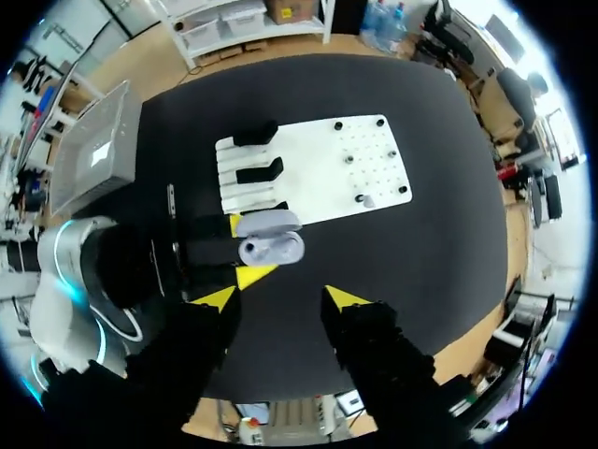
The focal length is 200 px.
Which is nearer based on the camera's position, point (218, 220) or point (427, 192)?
point (218, 220)

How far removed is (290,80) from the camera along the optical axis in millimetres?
304

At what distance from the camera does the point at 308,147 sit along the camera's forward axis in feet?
0.94

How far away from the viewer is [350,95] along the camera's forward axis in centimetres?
29.6

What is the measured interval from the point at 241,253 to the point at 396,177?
26.4 cm

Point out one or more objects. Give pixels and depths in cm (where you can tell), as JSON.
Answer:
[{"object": "case", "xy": [271, 241], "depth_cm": 14.9}, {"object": "board", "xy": [328, 159], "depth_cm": 28.3}, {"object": "grey box", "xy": [92, 153]}]

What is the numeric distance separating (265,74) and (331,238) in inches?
12.81

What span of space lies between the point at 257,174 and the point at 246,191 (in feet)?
0.11

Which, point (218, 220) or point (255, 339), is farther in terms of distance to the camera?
point (255, 339)

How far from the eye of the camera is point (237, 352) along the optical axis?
0.27 m

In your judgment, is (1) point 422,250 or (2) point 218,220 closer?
(2) point 218,220

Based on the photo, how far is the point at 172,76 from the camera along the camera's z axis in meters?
1.15

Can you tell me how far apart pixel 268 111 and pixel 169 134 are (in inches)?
7.58

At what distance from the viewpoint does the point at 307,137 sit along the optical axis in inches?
11.28

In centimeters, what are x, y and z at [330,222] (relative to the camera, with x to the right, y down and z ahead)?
(6.2, 0.6, 28.0)

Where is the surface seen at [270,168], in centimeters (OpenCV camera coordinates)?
(-2.3, -6.6, 26.0)

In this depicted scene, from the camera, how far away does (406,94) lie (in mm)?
295

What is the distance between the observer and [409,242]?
0.27 metres
